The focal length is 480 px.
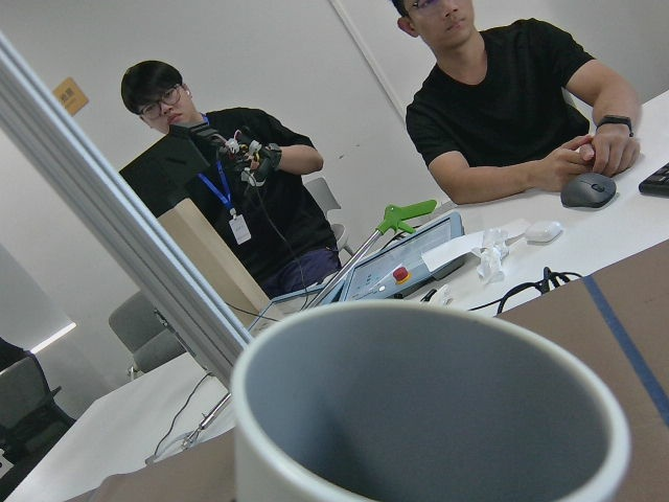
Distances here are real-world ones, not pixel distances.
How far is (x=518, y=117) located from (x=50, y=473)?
1562 mm

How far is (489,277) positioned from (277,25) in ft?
6.009

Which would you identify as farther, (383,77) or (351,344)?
(383,77)

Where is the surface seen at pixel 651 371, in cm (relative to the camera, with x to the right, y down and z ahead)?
(23.7, 9.2, 36.2)

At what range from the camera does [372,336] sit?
5.77 inches

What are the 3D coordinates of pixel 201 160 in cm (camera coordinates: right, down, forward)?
(-32.5, -21.5, 116.7)

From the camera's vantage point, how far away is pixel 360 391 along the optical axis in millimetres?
149

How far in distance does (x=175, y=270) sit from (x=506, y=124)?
98.0 cm

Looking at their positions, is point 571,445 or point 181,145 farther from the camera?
point 181,145

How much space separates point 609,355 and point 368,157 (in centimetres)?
205.8

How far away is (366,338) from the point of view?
146 millimetres

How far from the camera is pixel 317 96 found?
2.304 m

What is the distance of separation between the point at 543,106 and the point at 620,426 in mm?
1259

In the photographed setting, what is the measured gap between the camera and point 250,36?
2.235m

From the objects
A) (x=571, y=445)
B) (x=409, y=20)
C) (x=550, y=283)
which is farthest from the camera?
(x=409, y=20)

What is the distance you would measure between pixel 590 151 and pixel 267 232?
983mm

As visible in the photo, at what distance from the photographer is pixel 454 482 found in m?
0.146

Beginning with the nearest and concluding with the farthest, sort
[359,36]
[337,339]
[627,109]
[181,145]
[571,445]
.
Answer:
[571,445], [337,339], [627,109], [181,145], [359,36]

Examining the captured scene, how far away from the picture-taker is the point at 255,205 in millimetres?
1557

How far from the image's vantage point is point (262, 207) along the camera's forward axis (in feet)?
5.027

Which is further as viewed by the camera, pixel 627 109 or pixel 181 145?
pixel 181 145

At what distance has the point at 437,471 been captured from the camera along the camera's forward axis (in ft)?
0.490

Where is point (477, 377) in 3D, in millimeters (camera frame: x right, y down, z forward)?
(41, 37, 140)
